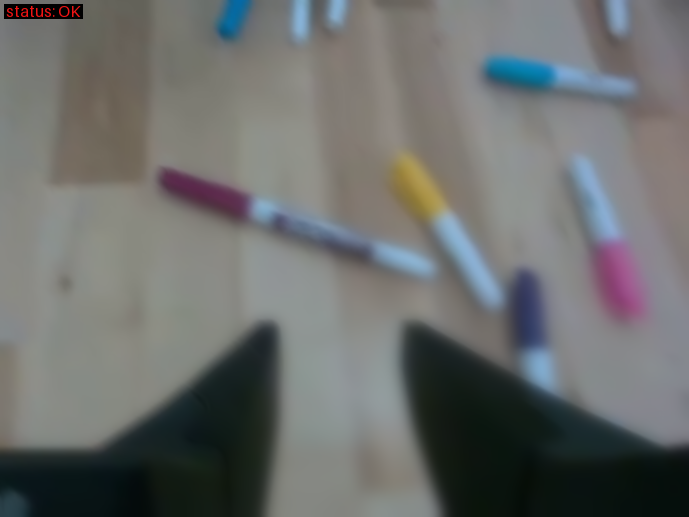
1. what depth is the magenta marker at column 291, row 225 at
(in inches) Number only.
9
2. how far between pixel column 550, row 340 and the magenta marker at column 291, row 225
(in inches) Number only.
5
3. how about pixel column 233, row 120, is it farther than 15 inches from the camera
Nope.
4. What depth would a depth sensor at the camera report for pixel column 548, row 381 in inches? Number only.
9
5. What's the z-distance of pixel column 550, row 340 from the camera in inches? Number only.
10
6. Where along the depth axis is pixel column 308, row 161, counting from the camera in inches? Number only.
10
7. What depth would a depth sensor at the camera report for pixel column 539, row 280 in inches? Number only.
10
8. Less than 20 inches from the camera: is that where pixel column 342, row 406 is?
Yep.
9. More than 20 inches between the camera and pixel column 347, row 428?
Nope.
